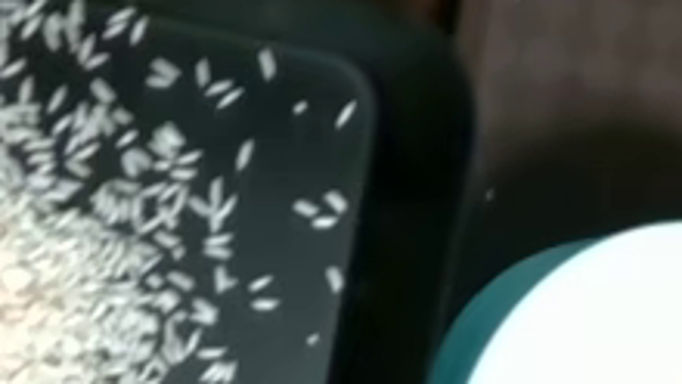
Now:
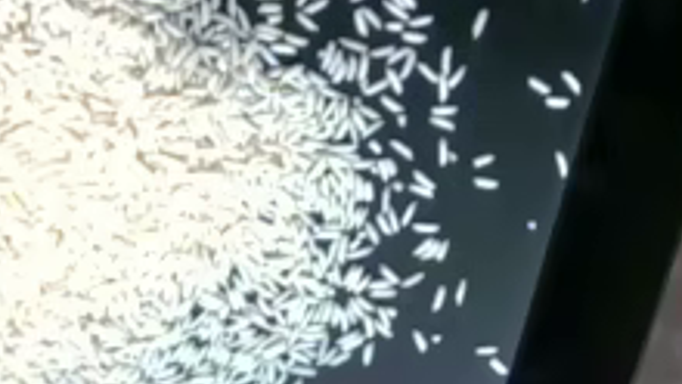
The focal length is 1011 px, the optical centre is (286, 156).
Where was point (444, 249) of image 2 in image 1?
[231, 371]
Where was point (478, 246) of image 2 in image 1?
[264, 364]
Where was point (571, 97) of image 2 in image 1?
[337, 215]
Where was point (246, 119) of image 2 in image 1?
[24, 266]
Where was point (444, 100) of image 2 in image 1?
[217, 230]
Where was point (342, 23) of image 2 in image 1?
[112, 166]
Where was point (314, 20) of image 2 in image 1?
[84, 165]
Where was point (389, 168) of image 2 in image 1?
[170, 300]
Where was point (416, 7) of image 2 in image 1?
[183, 145]
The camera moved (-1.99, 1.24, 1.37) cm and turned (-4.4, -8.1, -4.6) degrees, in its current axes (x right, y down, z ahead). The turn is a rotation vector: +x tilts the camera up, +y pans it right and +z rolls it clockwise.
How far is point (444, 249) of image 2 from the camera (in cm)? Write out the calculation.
Same point in image 1: (231, 371)
Lens distortion: small
With the camera's turn undone = (231, 371) rotated by (4.4, 8.1, 4.6) degrees = (360, 292)
Disparity in x = 360 - 444 = -84 px
Pixels from centre = 360 - 286 = 74 px
Depth = (focal length × move right - pixels from centre × move ahead) / disparity = (1011 × (-1.99) - 74 × 1.37) / (-84) = (-2011.89 - 101.38) / (-84) = -2113.27 / (-84) = 25.2 cm
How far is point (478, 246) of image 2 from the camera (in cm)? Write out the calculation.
Same point in image 1: (264, 364)
Lens distortion: small
With the camera's turn undone = (264, 364) rotated by (4.4, 8.1, 4.6) degrees = (393, 288)
Disparity in x = 393 - 478 = -85 px
Pixels from centre = 393 - 286 = 107 px
Depth = (focal length × move right - pixels from centre × move ahead) / disparity = (1011 × (-1.99) - 107 × 1.37) / (-85) = (-2011.89 - 146.59) / (-85) = -2158.48 / (-85) = 25.4 cm
